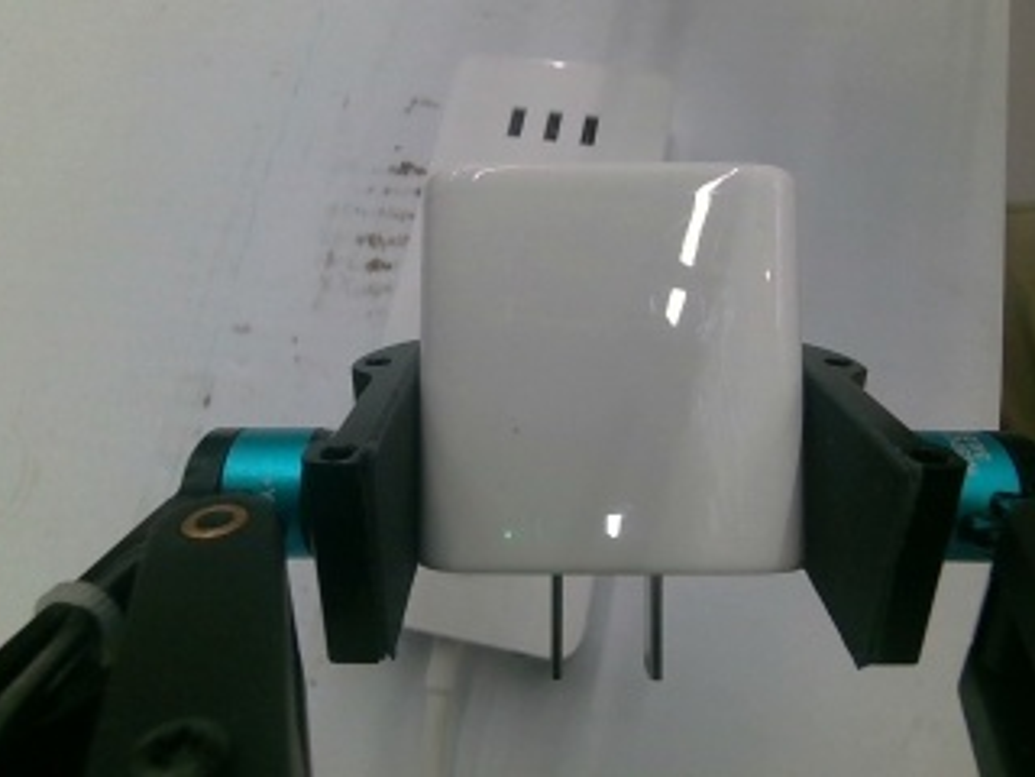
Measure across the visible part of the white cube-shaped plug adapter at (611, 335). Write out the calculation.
Actual size ≈ 4.9 cm
Endpoints: (611, 166), (611, 571)
Size in the image = 571 − 166 = 405 px
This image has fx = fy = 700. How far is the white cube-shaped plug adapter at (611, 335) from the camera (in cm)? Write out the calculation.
Depth = focal length × actual size / size in the image = 700 × 4.9 / 405 = 8.5 cm
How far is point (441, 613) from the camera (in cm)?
21.8
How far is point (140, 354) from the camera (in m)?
0.285
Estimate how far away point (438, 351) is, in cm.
8.7
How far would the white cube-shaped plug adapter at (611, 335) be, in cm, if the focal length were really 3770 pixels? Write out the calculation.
Depth = focal length × actual size / size in the image = 3770 × 4.9 / 405 = 45.6 cm
